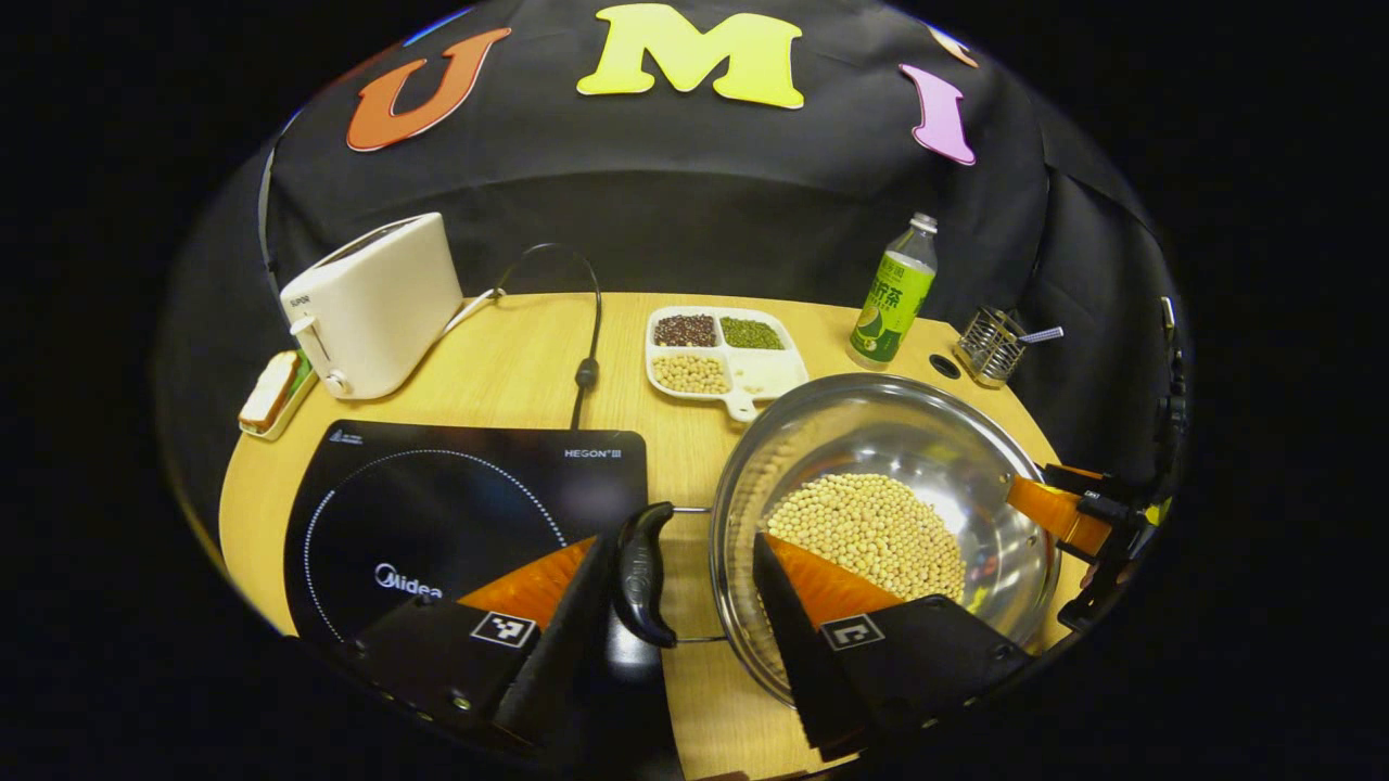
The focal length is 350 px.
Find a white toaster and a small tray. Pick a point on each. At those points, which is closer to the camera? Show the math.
White toaster: pixel (407, 294), depth ≈ 25.0 cm
Small tray: pixel (764, 372), depth ≈ 31.1 cm
Depths: 25.0 < 31.1
Closer to the camera: white toaster
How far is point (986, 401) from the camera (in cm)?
32.9
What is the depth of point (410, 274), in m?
0.248
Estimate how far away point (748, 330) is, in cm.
36.2
